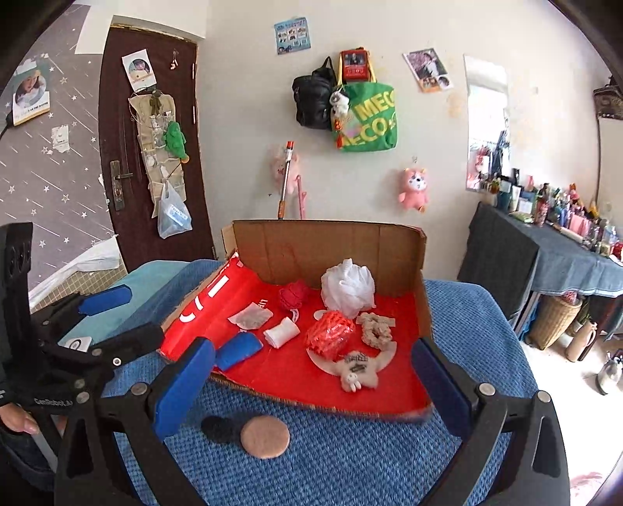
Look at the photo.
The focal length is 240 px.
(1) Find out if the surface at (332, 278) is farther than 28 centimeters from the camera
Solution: yes
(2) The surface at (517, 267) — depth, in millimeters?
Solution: 706 millimeters.
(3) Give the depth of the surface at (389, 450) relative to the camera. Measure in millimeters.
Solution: 190 millimeters or so.
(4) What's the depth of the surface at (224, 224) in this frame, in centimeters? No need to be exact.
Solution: 165 centimeters from the camera.
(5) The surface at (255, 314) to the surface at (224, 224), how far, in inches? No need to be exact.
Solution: Estimated: 57 inches.
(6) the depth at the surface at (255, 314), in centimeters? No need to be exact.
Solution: The camera is 39 centimeters from the surface at (255, 314).
